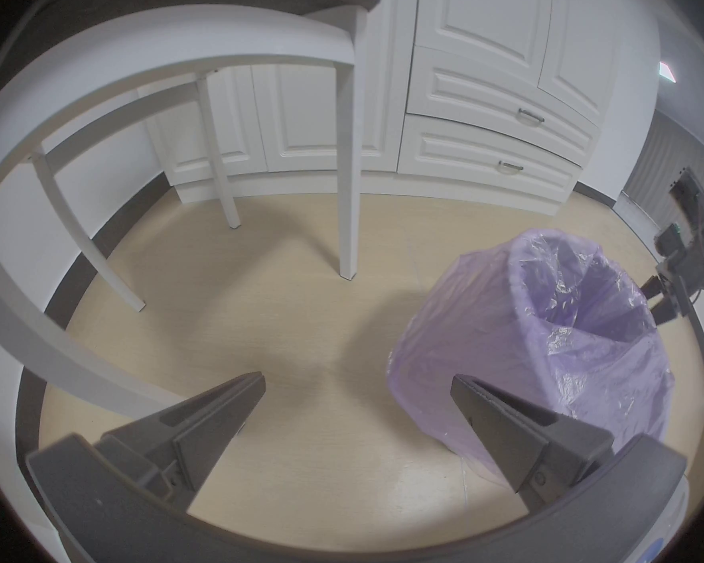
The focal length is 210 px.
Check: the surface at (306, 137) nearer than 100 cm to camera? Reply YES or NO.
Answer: YES.
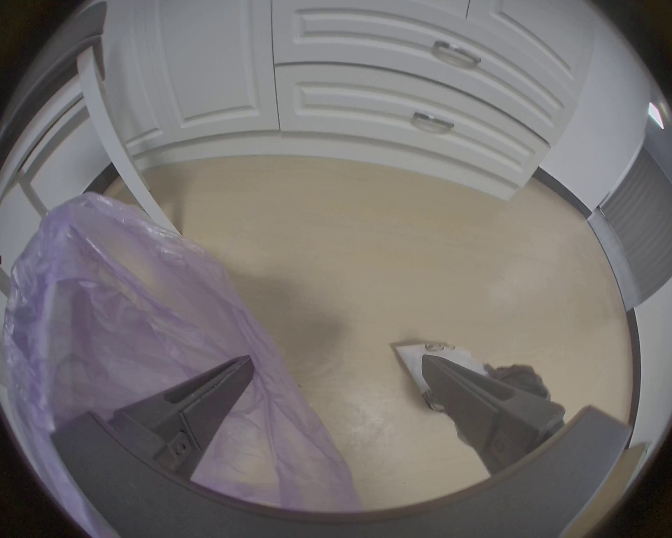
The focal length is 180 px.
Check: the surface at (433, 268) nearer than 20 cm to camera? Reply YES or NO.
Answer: NO.
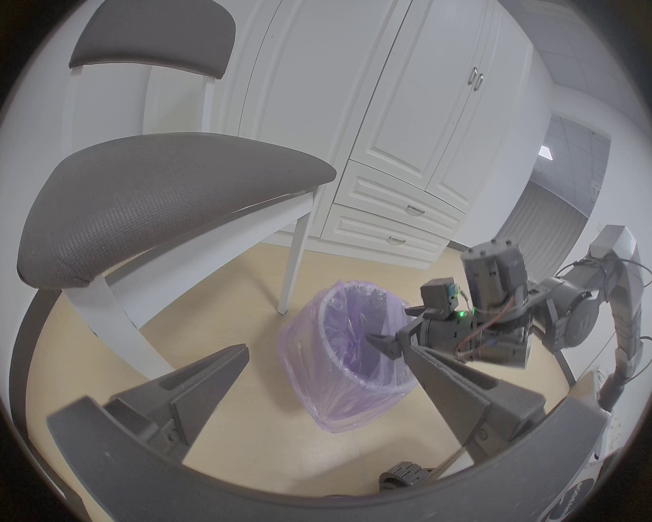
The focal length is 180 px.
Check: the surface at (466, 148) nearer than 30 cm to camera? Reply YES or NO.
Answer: NO.
